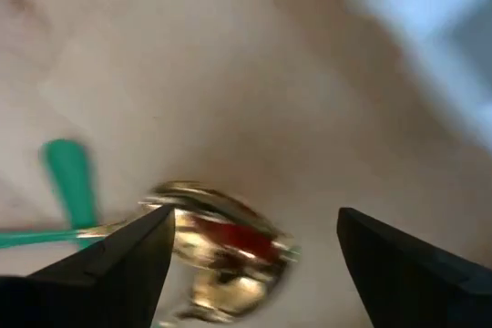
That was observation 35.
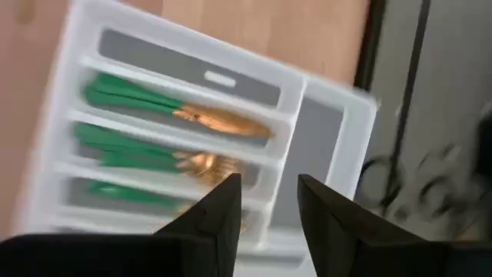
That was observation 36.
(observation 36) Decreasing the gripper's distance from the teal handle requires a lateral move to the left.
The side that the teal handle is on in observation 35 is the left.
